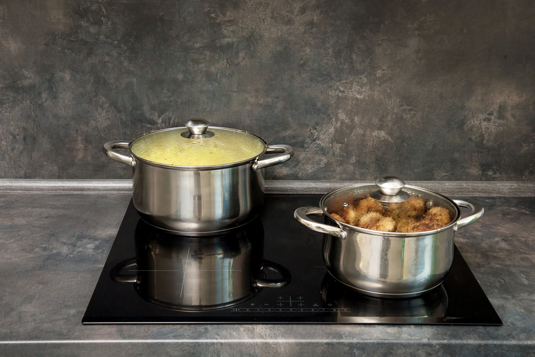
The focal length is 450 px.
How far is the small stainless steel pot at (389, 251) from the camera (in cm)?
79.6
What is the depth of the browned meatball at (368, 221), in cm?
83.4
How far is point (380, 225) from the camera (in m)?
0.814
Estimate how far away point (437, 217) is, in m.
0.858
